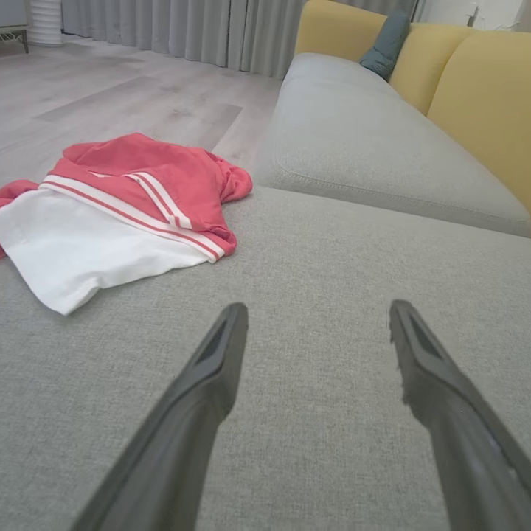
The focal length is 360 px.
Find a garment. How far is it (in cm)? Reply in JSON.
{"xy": [118, 222], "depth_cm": 30.1}
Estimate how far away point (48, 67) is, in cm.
210.8
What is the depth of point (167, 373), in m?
0.211
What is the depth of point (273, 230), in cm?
36.1
